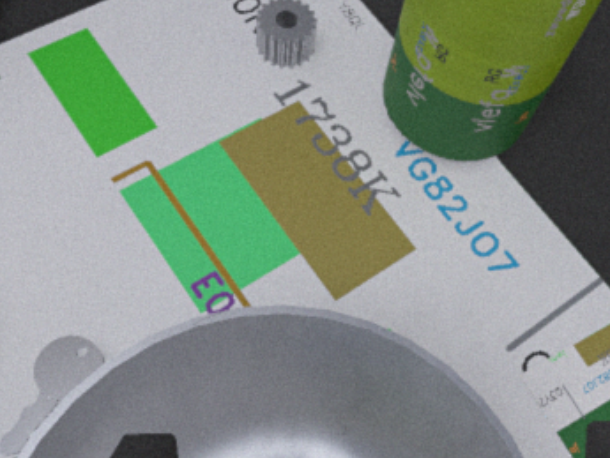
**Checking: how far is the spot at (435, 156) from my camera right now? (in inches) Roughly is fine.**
12 inches

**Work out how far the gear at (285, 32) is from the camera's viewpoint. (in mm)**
319 millimetres

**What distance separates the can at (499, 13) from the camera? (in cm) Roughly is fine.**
23 centimetres

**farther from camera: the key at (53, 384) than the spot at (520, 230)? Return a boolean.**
false

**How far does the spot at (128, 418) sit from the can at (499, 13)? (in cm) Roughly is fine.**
18 centimetres

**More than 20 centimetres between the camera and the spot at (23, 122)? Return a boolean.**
true

